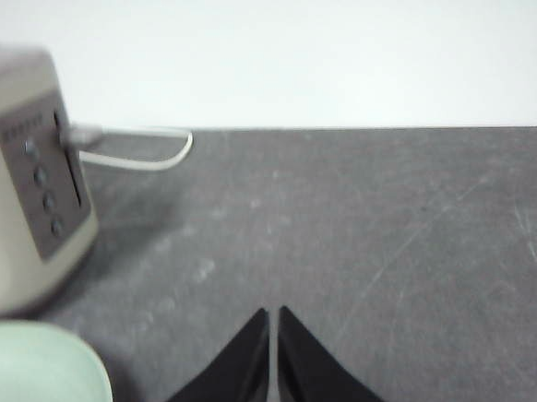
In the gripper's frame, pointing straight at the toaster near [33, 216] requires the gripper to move down.
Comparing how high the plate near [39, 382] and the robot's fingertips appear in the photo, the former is lower.
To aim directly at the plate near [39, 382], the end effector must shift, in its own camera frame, down.
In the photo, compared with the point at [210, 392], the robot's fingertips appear higher.
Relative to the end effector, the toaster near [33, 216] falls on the left.
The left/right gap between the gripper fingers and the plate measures 0.151m left.
